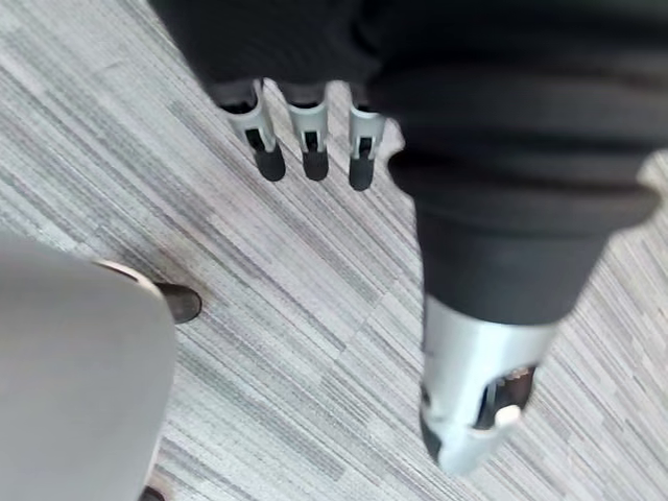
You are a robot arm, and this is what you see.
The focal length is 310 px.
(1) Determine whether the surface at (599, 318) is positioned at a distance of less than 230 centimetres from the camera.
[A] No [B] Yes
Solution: [B] Yes
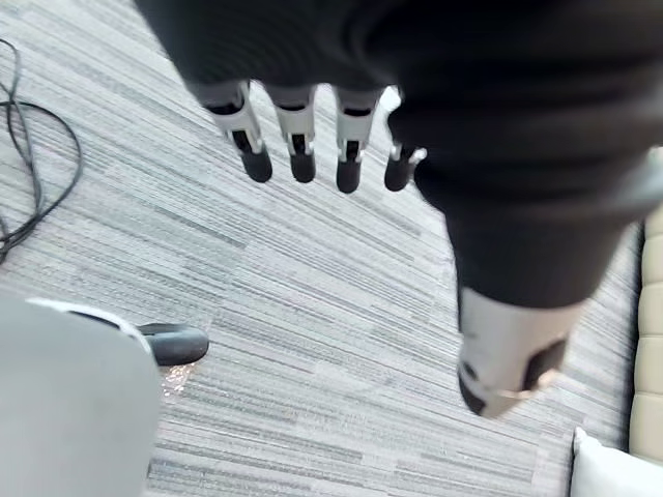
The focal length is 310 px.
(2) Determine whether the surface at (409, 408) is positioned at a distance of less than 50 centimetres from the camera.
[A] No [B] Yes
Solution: [A] No
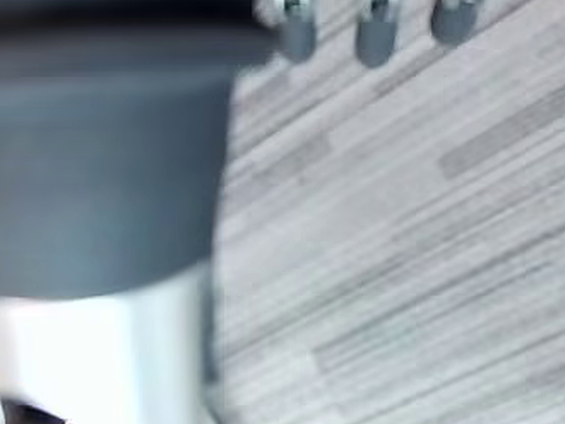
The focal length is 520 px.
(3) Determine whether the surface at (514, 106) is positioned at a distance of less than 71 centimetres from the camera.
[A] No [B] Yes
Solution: [B] Yes
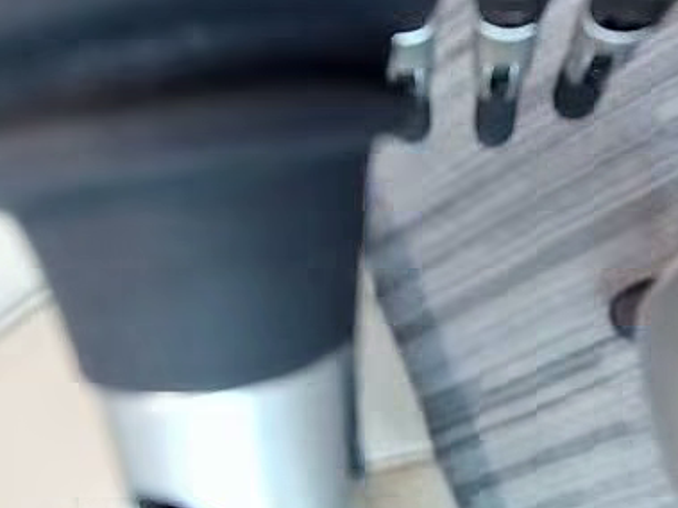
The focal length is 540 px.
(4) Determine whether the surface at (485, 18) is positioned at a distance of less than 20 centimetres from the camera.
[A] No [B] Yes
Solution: [B] Yes
